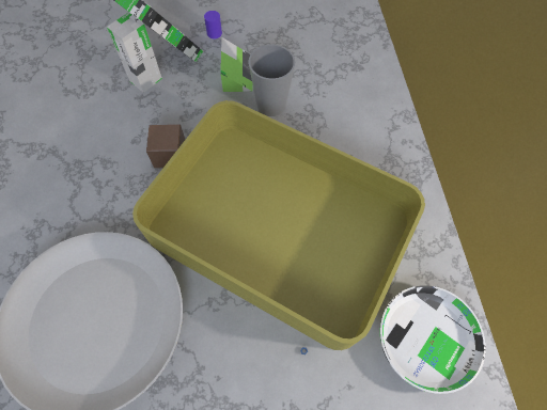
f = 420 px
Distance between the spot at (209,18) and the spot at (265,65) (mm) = 191 millimeters
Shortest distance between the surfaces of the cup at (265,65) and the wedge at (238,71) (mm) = 21 millimeters
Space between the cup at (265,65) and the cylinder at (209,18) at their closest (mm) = 174 millimeters
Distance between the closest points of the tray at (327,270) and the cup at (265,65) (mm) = 43 millimeters
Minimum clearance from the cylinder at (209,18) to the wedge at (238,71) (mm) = 52 millimeters
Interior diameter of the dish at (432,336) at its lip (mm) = 145 millimeters
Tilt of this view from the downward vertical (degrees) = 25°
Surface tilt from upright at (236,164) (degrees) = 90°
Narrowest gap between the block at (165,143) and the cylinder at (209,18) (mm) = 262 millimeters
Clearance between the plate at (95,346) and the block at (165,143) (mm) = 141 millimeters
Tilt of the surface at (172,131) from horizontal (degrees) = 0°
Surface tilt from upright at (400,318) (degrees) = 90°
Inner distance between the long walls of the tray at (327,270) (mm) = 258 millimeters
